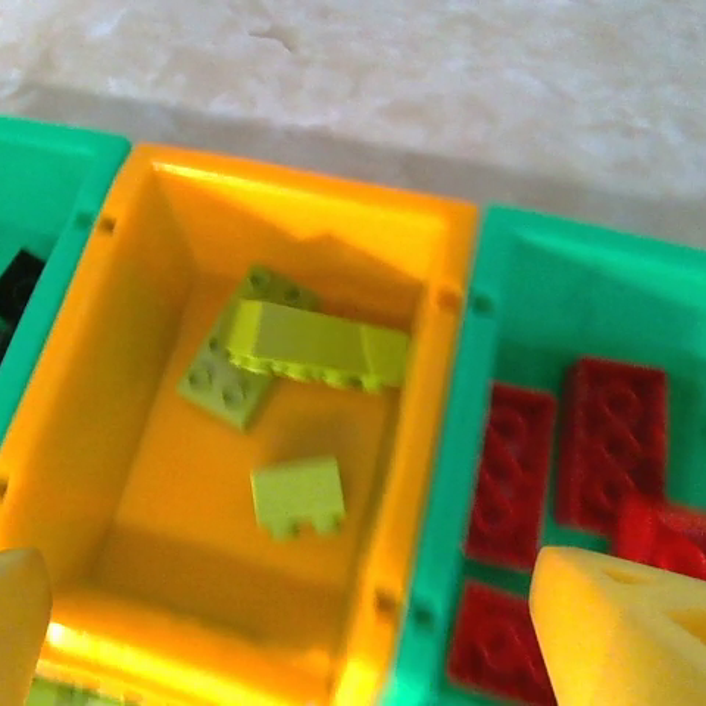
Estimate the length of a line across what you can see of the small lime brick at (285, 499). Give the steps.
Real span ≈ 3.1 cm
Edge pixels: (254, 503), (343, 493)
Apparent span = sqrt((343 - 254)^2 + (503 - 493)^2) = 90 px
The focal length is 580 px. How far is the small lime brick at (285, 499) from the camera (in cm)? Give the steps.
Distance from the camera = focal length * real span / apparent span = 580 * 3.1 / 90 = 20.0 cm
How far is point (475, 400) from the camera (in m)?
0.164
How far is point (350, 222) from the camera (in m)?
0.196
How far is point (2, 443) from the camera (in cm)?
17.1
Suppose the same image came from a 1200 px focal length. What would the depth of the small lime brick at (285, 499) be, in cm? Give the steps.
Distance from the camera = focal length * real span / apparent span = 1200 * 3.1 / 90 = 41.3 cm
